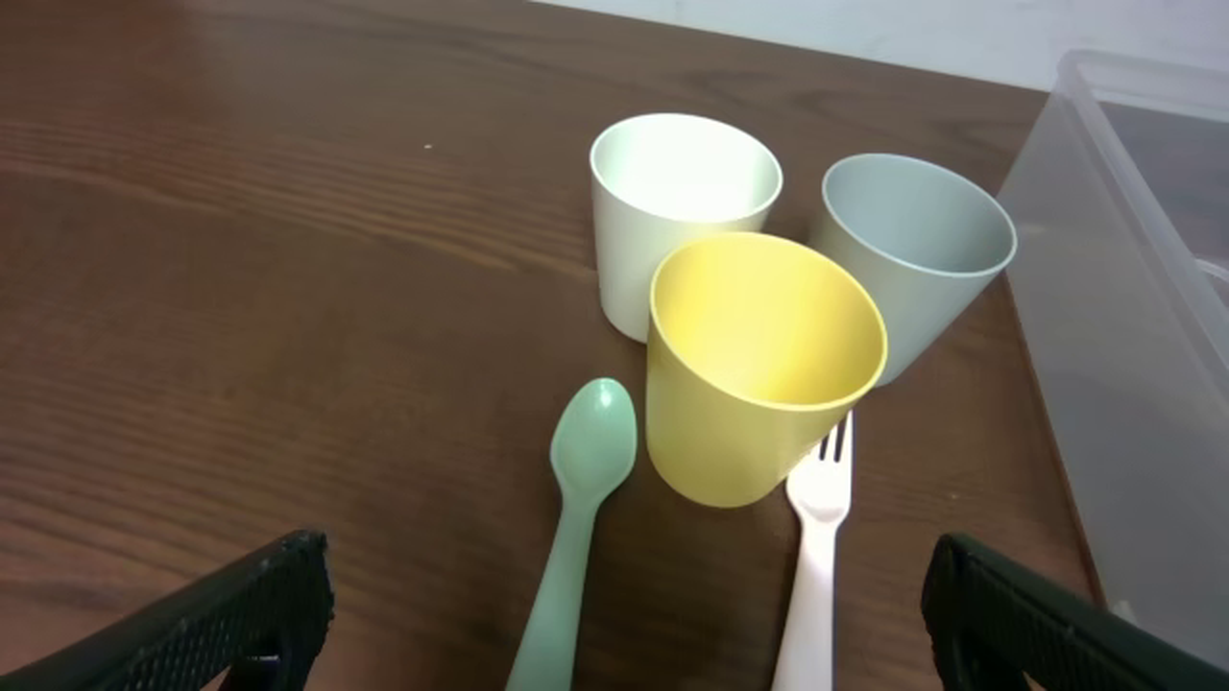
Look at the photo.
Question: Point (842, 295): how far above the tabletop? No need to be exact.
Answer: 8cm

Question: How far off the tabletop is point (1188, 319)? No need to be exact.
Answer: 9cm

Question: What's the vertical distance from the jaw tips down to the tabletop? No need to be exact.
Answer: 12cm

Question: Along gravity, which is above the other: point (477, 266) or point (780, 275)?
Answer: point (780, 275)

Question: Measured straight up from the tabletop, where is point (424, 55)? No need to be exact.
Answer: 0cm

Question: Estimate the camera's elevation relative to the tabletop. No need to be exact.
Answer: 22cm

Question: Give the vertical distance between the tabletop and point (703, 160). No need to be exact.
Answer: 7cm

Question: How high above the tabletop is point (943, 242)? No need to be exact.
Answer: 6cm

